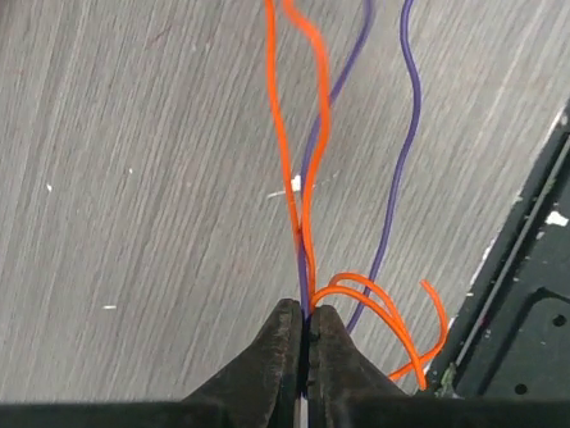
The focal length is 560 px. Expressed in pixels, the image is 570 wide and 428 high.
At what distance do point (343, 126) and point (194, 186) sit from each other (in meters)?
0.08

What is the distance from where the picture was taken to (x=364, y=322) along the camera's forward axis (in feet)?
0.92

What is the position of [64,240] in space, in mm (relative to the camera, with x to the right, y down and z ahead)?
(-116, 14, 296)

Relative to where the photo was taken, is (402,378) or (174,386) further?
(174,386)

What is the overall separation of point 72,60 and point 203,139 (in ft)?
0.24

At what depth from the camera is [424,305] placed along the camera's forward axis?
27.5 centimetres

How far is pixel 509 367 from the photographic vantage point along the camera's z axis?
27.0 centimetres

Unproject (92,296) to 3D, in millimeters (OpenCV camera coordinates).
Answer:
(-103, 45, 301)

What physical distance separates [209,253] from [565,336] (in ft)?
0.60

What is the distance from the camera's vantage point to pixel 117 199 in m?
0.29

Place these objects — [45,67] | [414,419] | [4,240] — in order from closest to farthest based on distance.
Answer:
[414,419] < [45,67] < [4,240]

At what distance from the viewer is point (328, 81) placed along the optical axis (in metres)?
0.26

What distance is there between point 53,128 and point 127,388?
146 mm

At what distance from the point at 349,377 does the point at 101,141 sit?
0.23m

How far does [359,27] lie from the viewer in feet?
0.83

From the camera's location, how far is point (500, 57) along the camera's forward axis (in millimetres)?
245

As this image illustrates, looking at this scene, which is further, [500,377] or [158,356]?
[158,356]

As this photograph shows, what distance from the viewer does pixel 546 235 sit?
25.8cm

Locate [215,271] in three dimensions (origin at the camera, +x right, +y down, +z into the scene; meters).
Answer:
(-0.035, 0.030, 0.287)

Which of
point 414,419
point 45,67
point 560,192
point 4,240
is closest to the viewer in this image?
point 414,419

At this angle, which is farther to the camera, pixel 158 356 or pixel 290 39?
pixel 158 356

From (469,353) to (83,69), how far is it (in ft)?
0.78

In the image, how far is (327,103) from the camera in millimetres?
259
